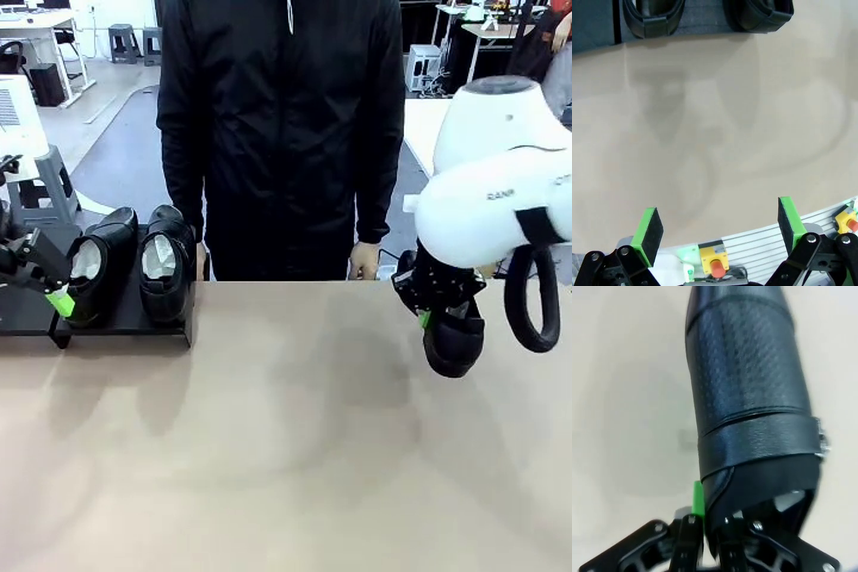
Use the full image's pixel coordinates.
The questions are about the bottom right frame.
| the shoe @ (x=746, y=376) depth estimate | 10.8 cm |
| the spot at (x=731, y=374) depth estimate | 10.9 cm |
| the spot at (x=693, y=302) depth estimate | 12.0 cm |
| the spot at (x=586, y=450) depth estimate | 26.4 cm |
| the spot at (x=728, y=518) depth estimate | 10.2 cm |
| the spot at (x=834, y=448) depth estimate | 28.7 cm |
